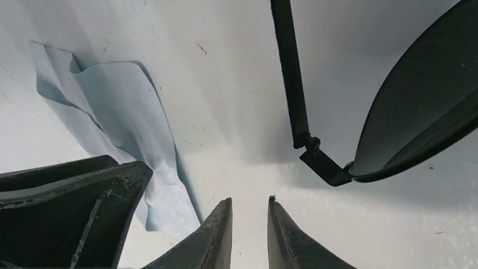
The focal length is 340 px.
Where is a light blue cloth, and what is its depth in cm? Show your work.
Pixel: (103, 100)
Edges: (67, 51), (196, 214)
Size in the image = sqrt((196 - 67)^2 + (214 - 51)^2) = 208 px
Real size ≈ 12.5 cm
Distance = focal length * real size / size in the image = 340 * 12.5 / 208 = 20.4 cm
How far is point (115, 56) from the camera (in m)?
0.177
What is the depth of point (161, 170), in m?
0.214
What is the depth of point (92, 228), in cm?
17.3
